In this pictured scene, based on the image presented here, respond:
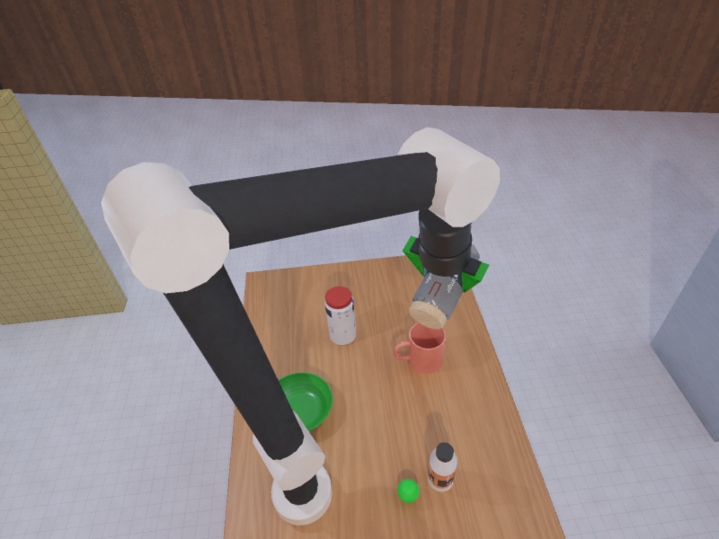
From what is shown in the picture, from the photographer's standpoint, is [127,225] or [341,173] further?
[341,173]

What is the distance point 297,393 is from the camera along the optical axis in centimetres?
106.2

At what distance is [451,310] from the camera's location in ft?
2.440

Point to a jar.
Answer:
(341, 315)

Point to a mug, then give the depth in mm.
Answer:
[422,356], 1045 mm

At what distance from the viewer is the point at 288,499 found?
0.861 m

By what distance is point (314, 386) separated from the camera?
1.059 metres

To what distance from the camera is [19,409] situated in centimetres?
188.6

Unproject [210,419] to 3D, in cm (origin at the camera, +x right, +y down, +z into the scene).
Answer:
(-54.7, 55.4, 181.4)

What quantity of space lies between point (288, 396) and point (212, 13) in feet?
10.311

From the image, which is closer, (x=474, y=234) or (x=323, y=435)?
(x=323, y=435)

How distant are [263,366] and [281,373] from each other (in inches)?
21.07

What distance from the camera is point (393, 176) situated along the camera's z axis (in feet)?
1.635

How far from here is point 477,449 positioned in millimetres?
959

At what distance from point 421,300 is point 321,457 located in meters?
0.292

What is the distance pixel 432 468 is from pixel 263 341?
50.5 centimetres

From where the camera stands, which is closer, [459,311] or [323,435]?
[323,435]

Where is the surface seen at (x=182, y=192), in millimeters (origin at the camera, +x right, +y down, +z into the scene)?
(-148, -64, 412)

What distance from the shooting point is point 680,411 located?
5.735ft
